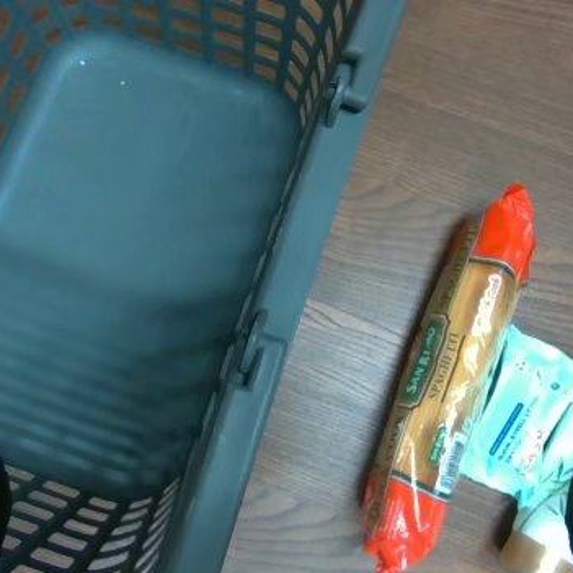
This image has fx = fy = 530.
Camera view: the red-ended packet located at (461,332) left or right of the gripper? right
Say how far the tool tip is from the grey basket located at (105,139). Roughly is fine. 16 inches
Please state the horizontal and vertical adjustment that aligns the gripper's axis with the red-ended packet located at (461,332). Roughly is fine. right 6 inches and down 5 inches
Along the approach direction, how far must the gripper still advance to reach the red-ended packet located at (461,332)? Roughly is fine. 11 inches
